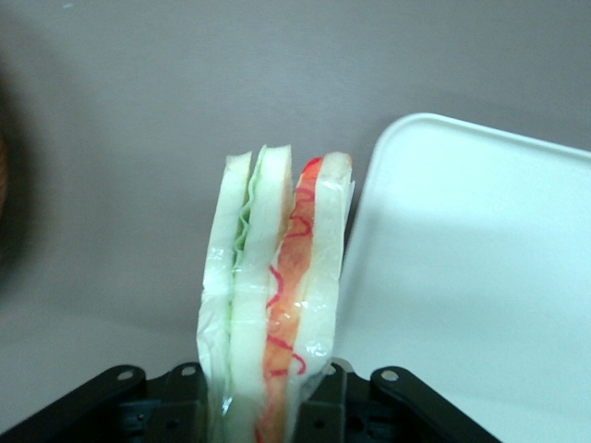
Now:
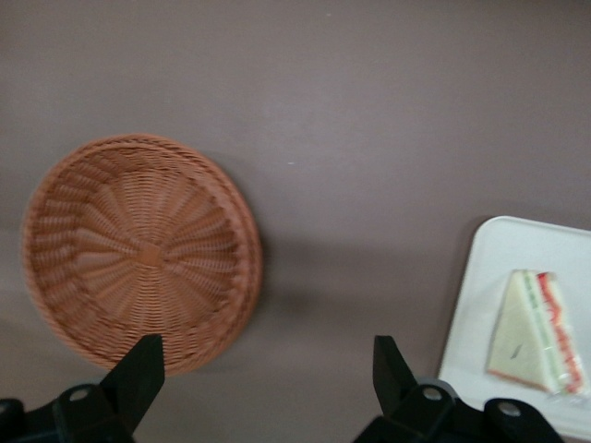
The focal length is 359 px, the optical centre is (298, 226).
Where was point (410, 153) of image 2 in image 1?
out of view
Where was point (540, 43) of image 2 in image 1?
out of view
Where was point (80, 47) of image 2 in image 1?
out of view
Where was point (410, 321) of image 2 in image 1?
hidden
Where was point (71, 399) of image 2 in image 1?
on the gripper
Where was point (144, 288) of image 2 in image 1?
out of view
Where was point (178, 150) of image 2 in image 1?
out of view
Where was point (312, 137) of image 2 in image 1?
out of view
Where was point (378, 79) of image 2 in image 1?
out of view
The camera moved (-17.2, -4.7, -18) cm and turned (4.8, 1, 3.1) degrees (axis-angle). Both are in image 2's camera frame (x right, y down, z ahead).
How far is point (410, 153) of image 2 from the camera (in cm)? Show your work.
In image 1: out of view, so can't triangulate
Depth ~ 43.9 cm
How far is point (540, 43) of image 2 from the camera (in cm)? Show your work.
In image 1: out of view, so can't triangulate
Depth ~ 41.6 cm
